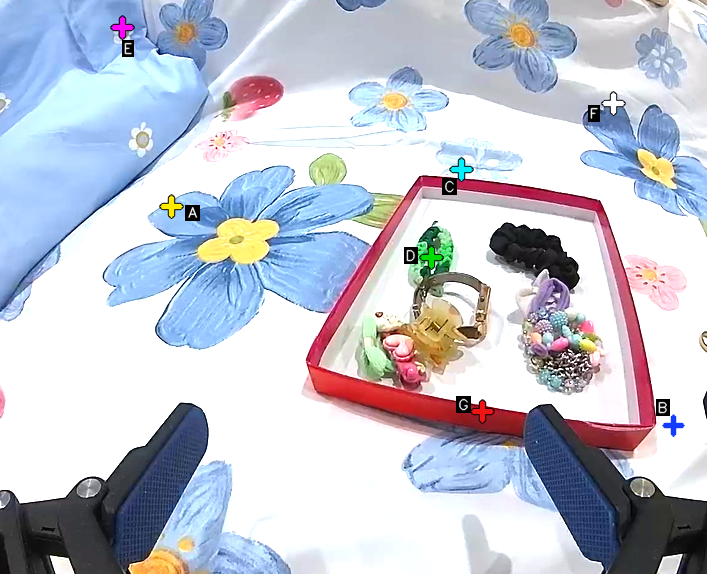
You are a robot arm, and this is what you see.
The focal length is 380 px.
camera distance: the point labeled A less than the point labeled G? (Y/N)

N

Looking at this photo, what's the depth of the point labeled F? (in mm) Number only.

437

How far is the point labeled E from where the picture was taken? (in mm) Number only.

497

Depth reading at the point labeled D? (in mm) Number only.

326

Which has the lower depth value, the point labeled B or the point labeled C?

point labeled B

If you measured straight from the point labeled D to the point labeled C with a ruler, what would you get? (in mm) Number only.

186

